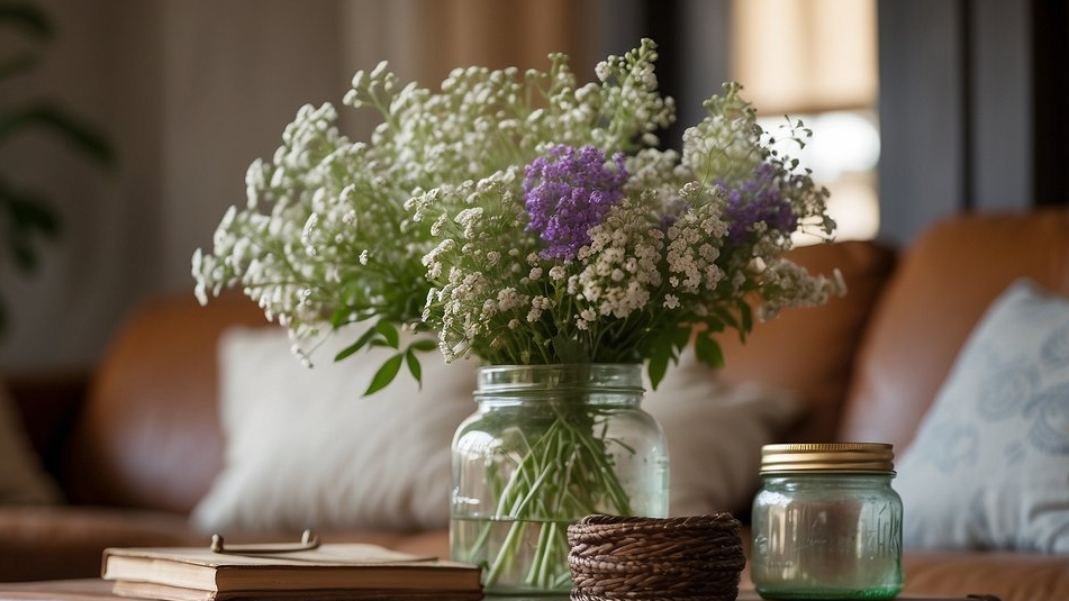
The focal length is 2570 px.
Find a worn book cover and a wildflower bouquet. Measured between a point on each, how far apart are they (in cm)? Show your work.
Worn book cover: at (290, 576), depth ~ 143.9 cm
Wildflower bouquet: at (526, 237), depth ~ 147.0 cm
Gap across the image ~ 23.5 cm
Depth gap = 147.0 - 143.9 = 3.1 cm
Straight-line distance = sqrt(gap across the image**2 + depth gap**2) = sqrt(23.5**2 + 3.1**2) = 23.7 cm
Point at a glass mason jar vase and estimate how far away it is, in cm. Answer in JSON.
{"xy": [550, 470], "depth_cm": 149.8}
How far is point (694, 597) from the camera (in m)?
1.374
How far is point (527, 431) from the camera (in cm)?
150.3
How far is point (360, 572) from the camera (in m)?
1.448
